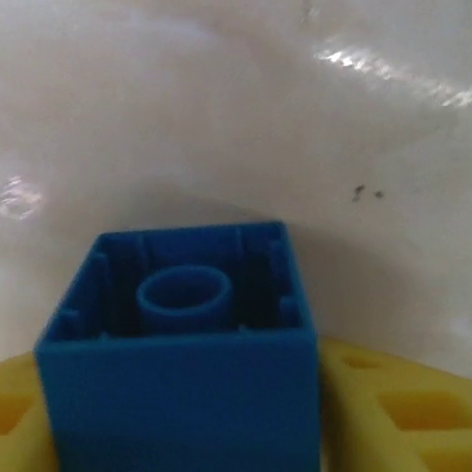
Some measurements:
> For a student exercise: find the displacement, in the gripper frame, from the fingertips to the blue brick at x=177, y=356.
Left: 0.1 in, up: 1.1 in, back: 1.0 in
